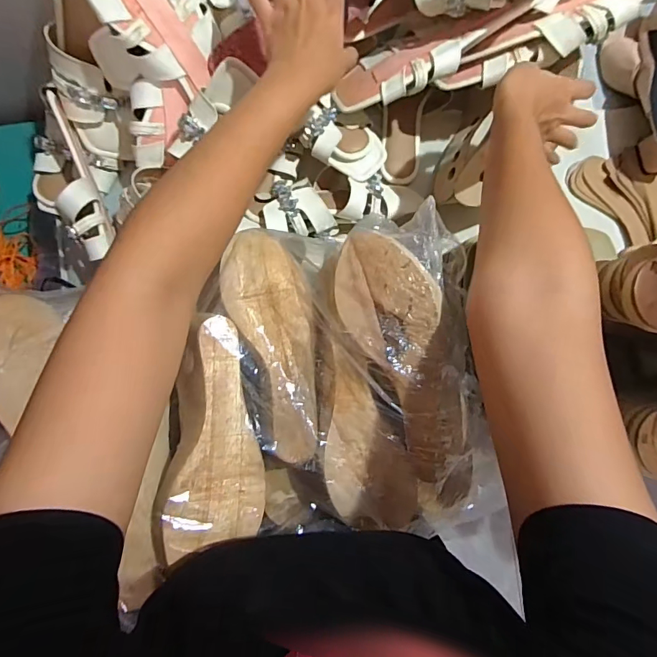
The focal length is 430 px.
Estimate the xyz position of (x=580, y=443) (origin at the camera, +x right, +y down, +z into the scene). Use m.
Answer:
(0.128, 0.059, 0.219)

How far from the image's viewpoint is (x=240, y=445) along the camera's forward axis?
13.37 inches

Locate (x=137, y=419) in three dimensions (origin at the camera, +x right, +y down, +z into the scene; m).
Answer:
(-0.110, 0.052, 0.248)

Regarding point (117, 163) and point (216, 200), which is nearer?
point (216, 200)

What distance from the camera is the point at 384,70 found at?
1.654 feet

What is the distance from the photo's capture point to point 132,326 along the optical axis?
9.95 inches

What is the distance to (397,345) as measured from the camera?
1.095 ft

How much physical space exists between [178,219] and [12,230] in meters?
0.614

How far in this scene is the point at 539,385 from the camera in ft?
0.770

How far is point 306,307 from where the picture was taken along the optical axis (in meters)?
0.375

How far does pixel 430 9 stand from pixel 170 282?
0.411 metres

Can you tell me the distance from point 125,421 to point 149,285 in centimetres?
8.1

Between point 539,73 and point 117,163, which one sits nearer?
point 539,73

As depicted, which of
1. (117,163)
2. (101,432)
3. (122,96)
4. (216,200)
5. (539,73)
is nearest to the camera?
(101,432)

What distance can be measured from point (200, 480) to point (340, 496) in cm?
12.0

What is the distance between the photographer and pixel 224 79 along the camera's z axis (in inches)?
17.79

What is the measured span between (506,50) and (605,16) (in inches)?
3.72

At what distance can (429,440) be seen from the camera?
1.103 ft

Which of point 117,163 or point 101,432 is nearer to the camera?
point 101,432

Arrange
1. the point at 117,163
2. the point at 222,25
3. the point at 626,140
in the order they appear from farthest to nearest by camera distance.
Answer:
the point at 626,140 → the point at 117,163 → the point at 222,25

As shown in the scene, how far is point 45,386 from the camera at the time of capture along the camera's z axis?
0.762 feet

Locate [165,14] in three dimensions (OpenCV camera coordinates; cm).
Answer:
(-15.9, -30.7, 42.3)

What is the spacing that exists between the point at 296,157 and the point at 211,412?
1.274ft
